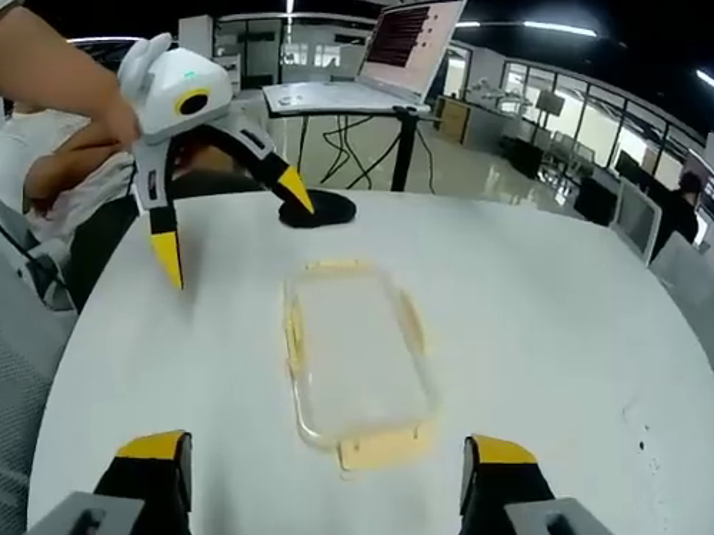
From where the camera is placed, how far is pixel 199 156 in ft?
0.825

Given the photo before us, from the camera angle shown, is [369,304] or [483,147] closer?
[369,304]

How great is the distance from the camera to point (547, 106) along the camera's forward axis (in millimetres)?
3220

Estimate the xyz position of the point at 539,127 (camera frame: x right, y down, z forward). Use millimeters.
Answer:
(2898, -2218, 3722)

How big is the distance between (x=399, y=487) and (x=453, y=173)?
3.337 m

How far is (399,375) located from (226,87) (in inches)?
10.34

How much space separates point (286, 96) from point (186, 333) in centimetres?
44.0

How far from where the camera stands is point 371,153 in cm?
271.9

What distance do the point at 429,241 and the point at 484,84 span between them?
5167 millimetres

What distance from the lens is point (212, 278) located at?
0.285 metres

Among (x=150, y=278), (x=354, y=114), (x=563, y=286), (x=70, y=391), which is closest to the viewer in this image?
(x=70, y=391)

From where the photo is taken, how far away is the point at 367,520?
13.9 centimetres

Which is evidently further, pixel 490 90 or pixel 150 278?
pixel 490 90

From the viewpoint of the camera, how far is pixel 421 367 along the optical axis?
0.782 feet

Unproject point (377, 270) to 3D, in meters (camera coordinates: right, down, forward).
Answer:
(0.023, 0.003, 0.332)

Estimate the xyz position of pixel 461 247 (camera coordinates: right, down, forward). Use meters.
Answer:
(0.147, -0.029, 0.402)

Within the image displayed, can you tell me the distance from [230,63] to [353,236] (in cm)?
548.5

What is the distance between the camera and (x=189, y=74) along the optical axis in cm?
15.2

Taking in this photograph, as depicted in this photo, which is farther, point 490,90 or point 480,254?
point 490,90

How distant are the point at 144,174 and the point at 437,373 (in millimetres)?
296

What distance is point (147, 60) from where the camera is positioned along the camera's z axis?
0.136 meters

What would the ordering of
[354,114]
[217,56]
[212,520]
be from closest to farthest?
[212,520] < [354,114] < [217,56]

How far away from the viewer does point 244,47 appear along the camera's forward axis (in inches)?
157.49
